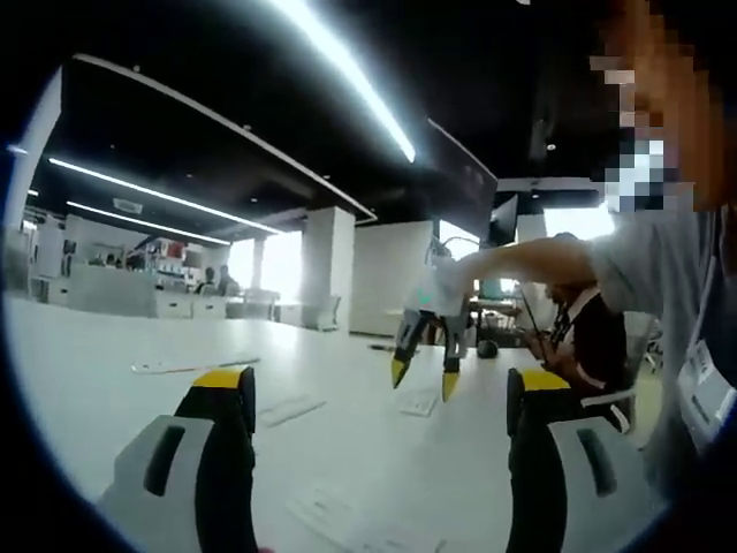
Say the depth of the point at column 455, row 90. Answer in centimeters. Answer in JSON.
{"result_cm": 199}
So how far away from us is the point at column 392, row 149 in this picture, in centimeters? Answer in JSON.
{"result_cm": 312}
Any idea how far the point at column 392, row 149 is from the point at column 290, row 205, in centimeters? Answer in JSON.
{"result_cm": 251}
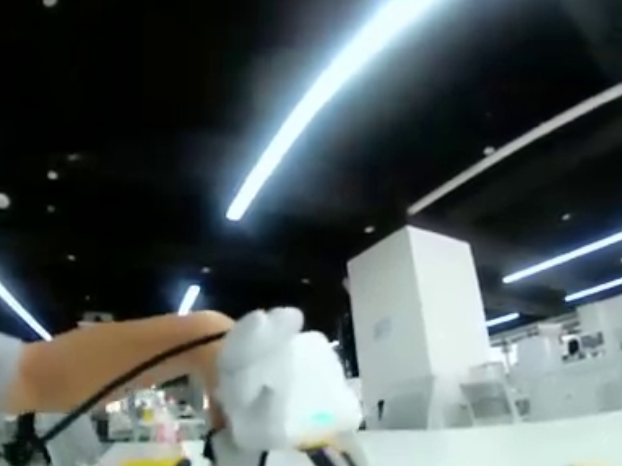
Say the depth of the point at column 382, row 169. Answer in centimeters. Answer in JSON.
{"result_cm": 288}
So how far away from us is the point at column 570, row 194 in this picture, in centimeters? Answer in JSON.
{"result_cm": 290}
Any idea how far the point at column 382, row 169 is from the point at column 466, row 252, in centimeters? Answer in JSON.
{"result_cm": 150}
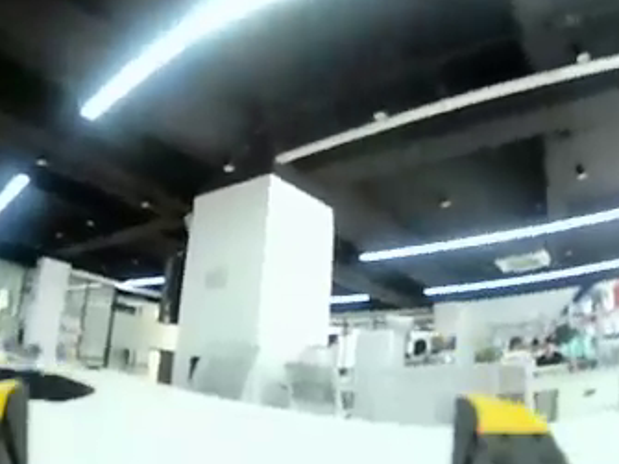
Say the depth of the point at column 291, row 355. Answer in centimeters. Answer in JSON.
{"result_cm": 308}
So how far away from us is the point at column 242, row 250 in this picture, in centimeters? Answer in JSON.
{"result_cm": 323}
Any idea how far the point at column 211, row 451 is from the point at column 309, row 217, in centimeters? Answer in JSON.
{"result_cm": 319}
